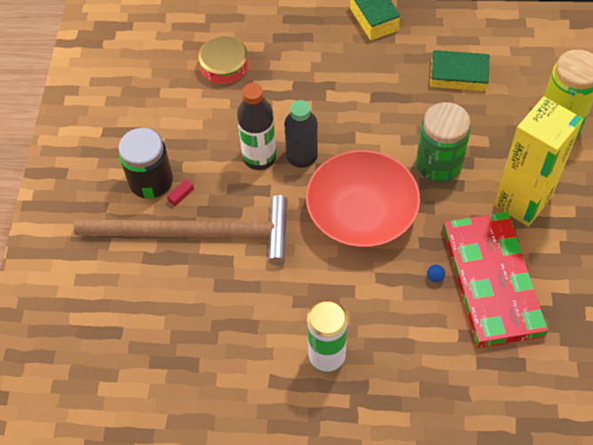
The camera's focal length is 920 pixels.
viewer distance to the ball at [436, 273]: 1.4 m.
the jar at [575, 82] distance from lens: 1.4 m.
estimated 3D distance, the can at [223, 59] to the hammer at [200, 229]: 0.3 m.
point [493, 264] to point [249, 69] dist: 0.6 m.
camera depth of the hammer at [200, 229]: 1.4 m.
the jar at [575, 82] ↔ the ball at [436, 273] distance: 0.4 m.
